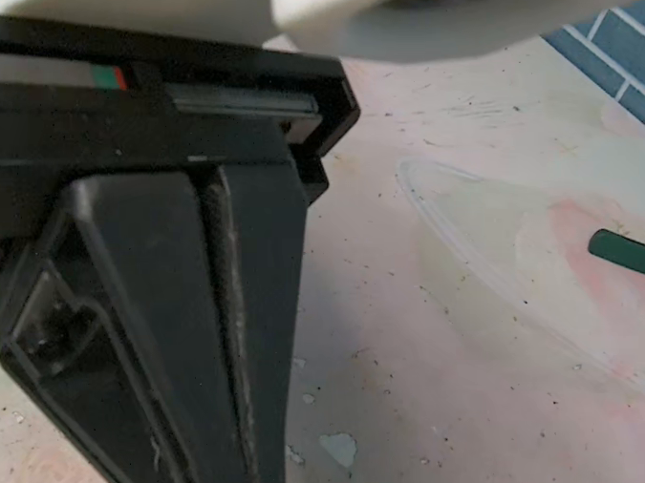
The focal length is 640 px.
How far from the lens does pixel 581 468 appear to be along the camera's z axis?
0.366 meters

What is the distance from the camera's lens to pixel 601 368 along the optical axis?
0.423 metres

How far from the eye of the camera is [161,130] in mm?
111

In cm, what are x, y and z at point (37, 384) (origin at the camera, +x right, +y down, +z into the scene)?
(-6.0, 2.9, 13.2)

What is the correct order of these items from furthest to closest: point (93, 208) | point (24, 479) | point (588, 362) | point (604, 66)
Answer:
point (604, 66)
point (588, 362)
point (24, 479)
point (93, 208)

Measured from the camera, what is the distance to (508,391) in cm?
39.1

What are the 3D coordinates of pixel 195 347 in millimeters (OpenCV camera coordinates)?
(-21, 17, 106)

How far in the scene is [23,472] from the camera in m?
0.289

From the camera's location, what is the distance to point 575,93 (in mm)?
670

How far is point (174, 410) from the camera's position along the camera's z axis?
0.339 ft

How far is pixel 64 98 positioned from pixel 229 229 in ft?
0.109

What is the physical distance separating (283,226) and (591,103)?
0.611m

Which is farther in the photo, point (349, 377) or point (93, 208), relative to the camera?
point (349, 377)

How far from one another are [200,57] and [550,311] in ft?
1.236

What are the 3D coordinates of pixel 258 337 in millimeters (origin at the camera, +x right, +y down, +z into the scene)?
(-11, 17, 115)

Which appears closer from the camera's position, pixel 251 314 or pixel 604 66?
pixel 251 314

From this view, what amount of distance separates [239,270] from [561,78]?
2.107ft

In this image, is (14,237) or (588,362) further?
(588,362)

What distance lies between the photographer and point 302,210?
12.6cm

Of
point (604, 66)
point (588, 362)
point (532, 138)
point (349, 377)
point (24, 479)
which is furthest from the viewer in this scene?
point (604, 66)

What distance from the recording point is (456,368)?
394mm

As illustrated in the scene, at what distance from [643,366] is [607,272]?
0.080m
